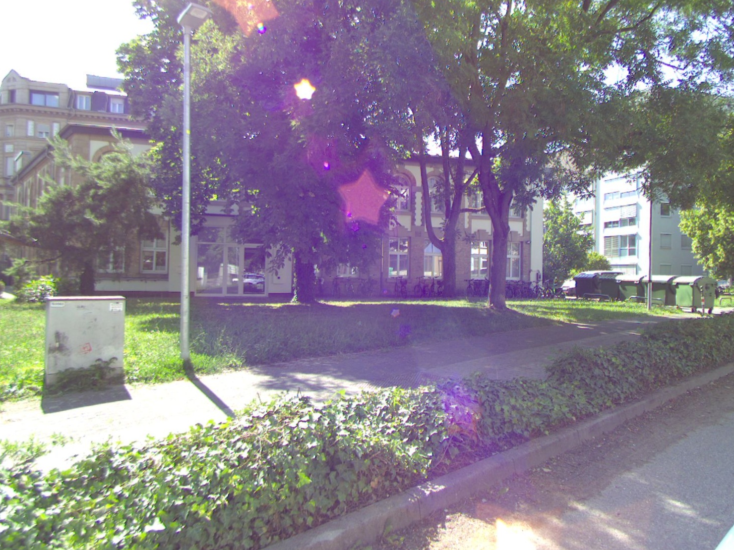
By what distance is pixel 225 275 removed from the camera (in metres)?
23.3

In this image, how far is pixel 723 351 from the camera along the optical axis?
24.7 ft

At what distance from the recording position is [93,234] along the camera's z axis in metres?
17.8

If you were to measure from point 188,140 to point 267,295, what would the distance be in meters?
17.4

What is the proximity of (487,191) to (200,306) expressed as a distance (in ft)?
32.2

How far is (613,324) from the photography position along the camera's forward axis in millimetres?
12229

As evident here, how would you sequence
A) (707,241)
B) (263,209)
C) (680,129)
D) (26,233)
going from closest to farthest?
(680,129) < (263,209) < (26,233) < (707,241)

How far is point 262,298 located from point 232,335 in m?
12.5

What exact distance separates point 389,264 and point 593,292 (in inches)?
413

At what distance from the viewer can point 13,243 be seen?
16.0 meters

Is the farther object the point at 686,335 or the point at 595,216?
the point at 595,216

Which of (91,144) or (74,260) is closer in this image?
(74,260)

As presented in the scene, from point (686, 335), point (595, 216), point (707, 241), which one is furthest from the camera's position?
point (595, 216)

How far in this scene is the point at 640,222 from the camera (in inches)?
1985

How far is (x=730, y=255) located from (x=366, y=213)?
31.1 metres

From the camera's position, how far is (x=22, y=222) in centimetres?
1670

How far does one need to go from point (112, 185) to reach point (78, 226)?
1.90 m

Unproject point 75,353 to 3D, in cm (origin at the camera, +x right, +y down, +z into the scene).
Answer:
(-338, 87, 576)

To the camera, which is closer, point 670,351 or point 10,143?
point 670,351

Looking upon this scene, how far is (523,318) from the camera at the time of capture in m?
12.9

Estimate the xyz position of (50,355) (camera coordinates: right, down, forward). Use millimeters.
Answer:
(-3559, 871, 5585)

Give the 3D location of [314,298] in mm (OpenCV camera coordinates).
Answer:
(-2336, 971, 21922)

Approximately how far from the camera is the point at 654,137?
7.68 meters
